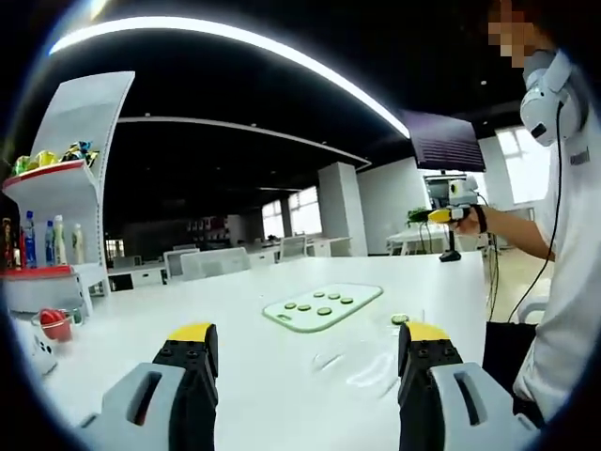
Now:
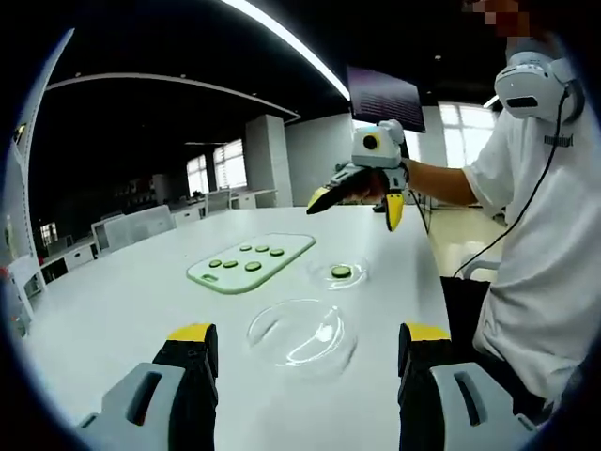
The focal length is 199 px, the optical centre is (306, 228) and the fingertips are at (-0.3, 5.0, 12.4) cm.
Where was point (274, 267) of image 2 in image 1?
[343, 313]
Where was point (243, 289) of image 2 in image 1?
[314, 330]
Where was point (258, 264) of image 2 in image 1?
[329, 310]
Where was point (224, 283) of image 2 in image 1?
[297, 323]
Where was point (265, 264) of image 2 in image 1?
[335, 310]
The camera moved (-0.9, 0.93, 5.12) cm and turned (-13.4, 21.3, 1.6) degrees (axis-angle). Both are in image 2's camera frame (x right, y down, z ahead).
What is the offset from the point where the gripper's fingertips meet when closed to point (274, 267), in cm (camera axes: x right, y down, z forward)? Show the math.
Same point in image 1: (343, 313)
Lens distortion: small
Without the rotation = (343, 313) rotated by (13.4, -21.3, -1.6) degrees = (269, 262)
Disparity in x = 269 - 274 = -5 px, too small to triangulate
Depth by eye ≈ 35.5 cm
Right of the camera = (x - centre x) * depth / focal length = (274 - 306) * 35.5 / 199 = -5.7 cm
Down from the camera = (y - centre y) * depth / focal length = (267 - 228) * 35.5 / 199 = 7.0 cm
From the fingertips = (right, down, depth) - fingertips = (-5.7, 7.0, 35.5) - (-0.3, 5.0, 12.4) = (-5.4, 2.0, 23.1) cm
Between the fingers? no
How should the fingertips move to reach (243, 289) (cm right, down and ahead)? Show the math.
Same point in image 1: (314, 330)
Lens distortion: small
Without the rotation = (314, 330) rotated by (13.4, -21.3, -1.6) degrees = (242, 281)
Disparity in y = 281 - 289 = -8 px, too small to triangulate
Depth by eye ≈ 28.9 cm
Right of the camera ≈ -9.8 cm
Down from the camera ≈ 9.5 cm
From the fingertips = (right, down, depth) - fingertips = (-9.8, 9.5, 28.9) - (-0.3, 5.0, 12.4) = (-9.5, 4.5, 16.5) cm
Between the fingers? no
